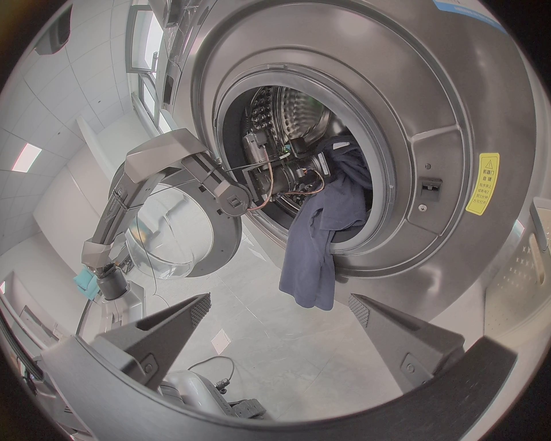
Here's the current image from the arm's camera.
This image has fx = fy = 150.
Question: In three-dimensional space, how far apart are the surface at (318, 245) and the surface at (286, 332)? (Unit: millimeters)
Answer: About 404 mm

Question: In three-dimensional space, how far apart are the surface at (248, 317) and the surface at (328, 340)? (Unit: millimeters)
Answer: About 347 mm

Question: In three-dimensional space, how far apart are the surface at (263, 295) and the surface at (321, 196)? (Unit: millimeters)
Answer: About 545 mm

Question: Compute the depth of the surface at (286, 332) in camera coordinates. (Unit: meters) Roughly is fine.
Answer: About 0.46 m

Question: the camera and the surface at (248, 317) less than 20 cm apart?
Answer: No

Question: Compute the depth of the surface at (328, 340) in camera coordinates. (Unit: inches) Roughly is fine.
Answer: About 15 in

